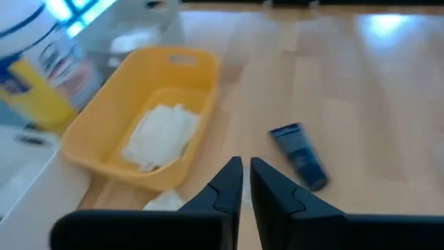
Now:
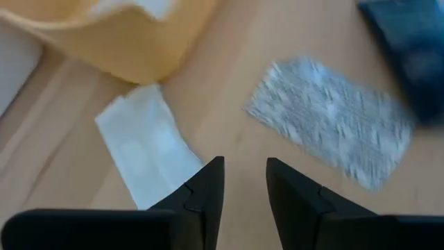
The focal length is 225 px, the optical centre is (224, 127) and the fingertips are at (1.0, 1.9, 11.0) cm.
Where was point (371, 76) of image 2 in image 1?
[282, 167]
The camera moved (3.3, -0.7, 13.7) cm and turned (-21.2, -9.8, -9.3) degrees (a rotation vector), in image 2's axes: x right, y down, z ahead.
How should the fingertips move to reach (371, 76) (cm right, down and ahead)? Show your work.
Same point in image 1: (282, 167)
Lens distortion: small
Corrected for the turn = (282, 167) rotated by (21.2, 9.8, 9.3) degrees = (324, 96)
Shift in x = 324 − 371 = -47 px
Pixels from centre = 324 − 224 = 100 px
Depth = (focal length × move right − pixels from centre × move ahead) / shift = (225 × 3.3 − 100 × 13.7) / (-47) = (742.5 − 1370) / (-47) = -627.5 / (-47) = 13.4 cm
Right of the camera ≈ 8.9 cm
Down from the camera ≈ -3.1 cm
From the fingertips = (right, down, depth) − fingertips = (8.9, -3.1, 13.4) − (1.0, 1.9, 11.0) = (7.9, -5.0, 2.4) cm
Between the fingers? no
